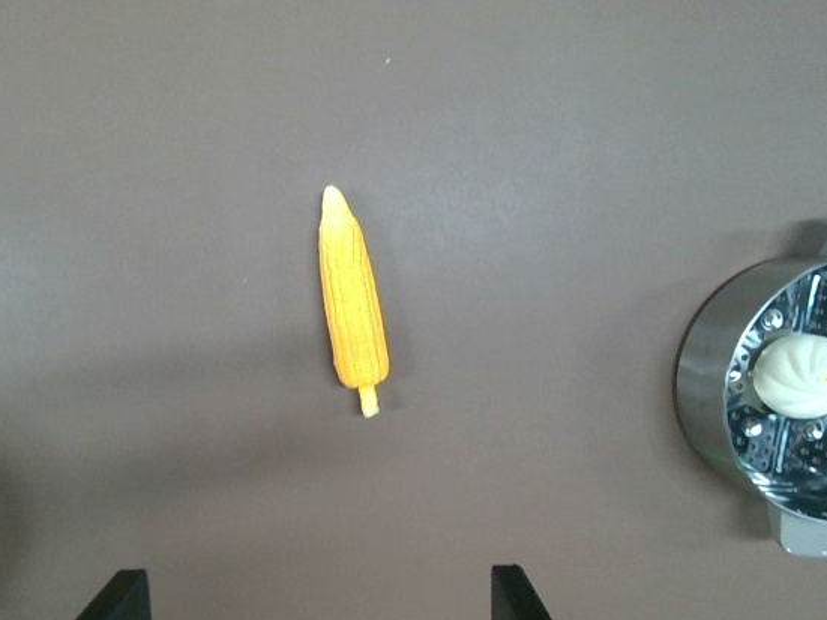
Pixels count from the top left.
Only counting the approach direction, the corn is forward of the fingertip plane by 14.4in.
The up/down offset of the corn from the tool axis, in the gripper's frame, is 2.9in up.
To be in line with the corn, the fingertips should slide 0.3in right.
